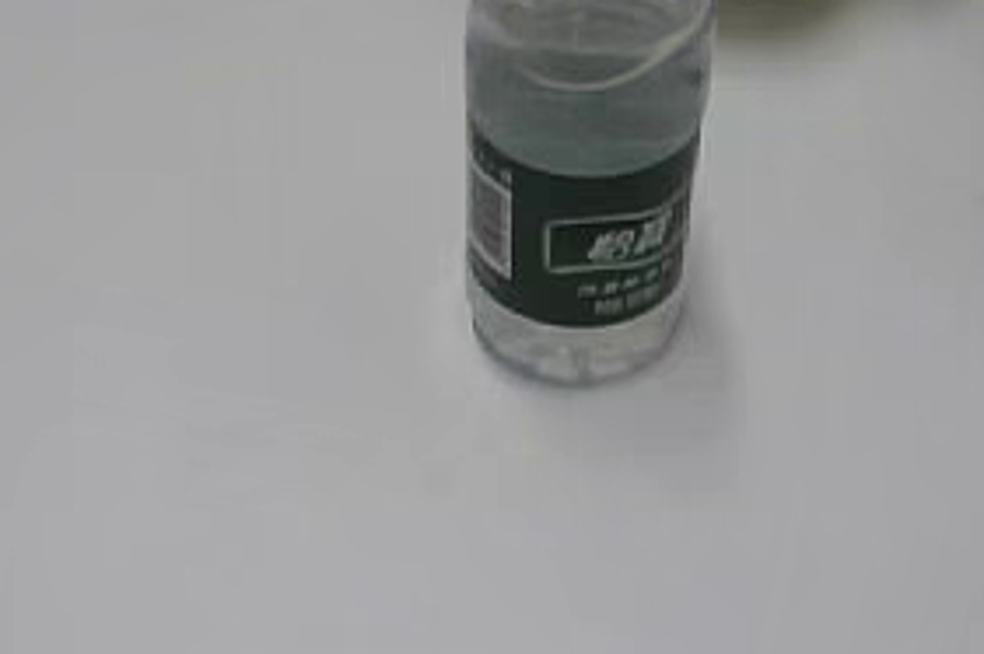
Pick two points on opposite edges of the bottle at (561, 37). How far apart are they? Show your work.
Actual size ~ 5.4 cm
Endpoints: (471, 30), (708, 51)
Size in pixels = sqrt((708 - 471)**2 + (51 - 30)**2) = 238 px
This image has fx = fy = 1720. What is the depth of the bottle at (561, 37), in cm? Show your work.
Distance from the camera = focal length * actual size / size in pixels = 1720 * 5.4 / 238 = 39.0 cm
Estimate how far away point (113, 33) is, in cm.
55.7
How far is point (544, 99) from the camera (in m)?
0.39
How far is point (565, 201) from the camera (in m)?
0.41
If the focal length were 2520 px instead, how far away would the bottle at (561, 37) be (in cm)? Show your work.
Distance from the camera = focal length * actual size / size in pixels = 2520 * 5.4 / 238 = 57.2 cm
